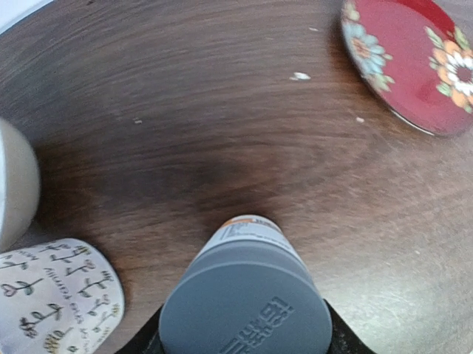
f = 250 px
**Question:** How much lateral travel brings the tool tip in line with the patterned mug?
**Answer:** left 10.0 cm

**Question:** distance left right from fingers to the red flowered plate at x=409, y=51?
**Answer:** right 14.4 cm

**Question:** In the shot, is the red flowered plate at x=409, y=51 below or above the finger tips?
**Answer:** above

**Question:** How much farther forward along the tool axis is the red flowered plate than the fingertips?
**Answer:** about 13.7 cm

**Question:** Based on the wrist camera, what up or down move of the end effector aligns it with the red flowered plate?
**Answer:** up 12.6 cm

